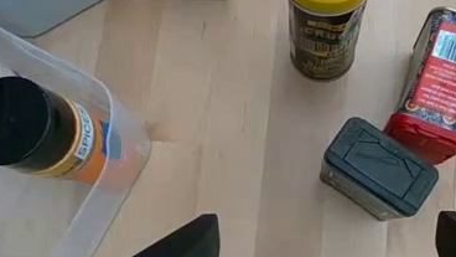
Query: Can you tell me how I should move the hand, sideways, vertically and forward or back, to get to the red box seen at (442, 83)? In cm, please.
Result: Right 8.0 cm, up 1.7 cm, forward 14.1 cm
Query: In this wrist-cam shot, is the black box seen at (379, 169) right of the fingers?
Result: Yes
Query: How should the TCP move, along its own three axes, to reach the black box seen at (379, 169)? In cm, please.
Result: Right 3.8 cm, down 2.3 cm, forward 10.5 cm
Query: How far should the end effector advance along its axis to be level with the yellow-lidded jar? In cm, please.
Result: 12.7 cm
